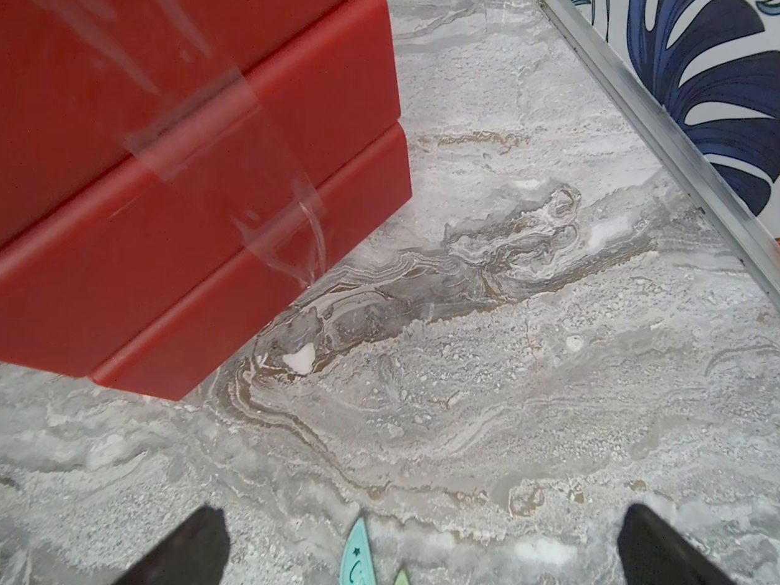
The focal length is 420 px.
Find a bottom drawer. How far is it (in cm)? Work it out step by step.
Position in the image: (177, 352)
Edges: (129, 391), (407, 160)
Span in the image = √((407 − 129)² + (391 − 160)²) = 361 px
True span ≈ 20.3 cm
Distance = focal length × true span ÷ span in the image = 420 × 20.3 ÷ 361 = 23.6 cm
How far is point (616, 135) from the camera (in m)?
0.329
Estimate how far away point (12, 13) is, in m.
0.104
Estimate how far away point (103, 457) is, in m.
0.260
